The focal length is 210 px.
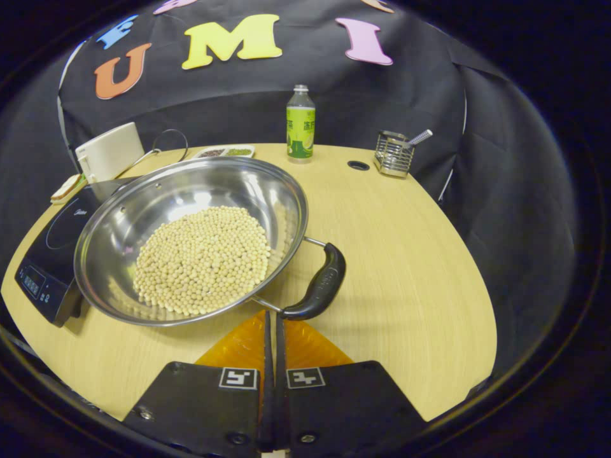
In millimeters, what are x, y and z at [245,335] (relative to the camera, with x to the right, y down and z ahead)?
(-34, 74, 106)

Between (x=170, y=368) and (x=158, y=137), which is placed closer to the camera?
(x=170, y=368)

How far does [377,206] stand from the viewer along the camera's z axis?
349 mm

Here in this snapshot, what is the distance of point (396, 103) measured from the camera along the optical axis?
0.613 m

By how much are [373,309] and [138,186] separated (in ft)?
1.199

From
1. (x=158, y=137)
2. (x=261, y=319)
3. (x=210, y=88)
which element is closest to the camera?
(x=261, y=319)

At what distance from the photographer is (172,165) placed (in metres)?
0.254

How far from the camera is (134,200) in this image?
0.731 ft

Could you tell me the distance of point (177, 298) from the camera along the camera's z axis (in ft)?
0.554

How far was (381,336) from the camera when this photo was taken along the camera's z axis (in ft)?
0.558

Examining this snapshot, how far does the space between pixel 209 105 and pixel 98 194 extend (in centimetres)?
53.9

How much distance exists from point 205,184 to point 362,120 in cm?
67.1

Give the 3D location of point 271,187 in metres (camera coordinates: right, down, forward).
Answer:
(-0.043, -0.061, 0.262)

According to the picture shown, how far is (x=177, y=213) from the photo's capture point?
26.3 centimetres

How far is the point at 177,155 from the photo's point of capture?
0.527 metres

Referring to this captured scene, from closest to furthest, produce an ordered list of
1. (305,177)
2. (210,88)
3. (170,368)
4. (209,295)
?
1. (170,368)
2. (209,295)
3. (305,177)
4. (210,88)

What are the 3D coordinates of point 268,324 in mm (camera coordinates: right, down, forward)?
(-23, 73, 124)

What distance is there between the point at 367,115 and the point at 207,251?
772mm

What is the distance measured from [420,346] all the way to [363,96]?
0.832m

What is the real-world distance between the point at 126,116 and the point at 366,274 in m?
1.024

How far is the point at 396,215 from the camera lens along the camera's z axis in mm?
332

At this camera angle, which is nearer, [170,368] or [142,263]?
[170,368]

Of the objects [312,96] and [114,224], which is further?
[312,96]
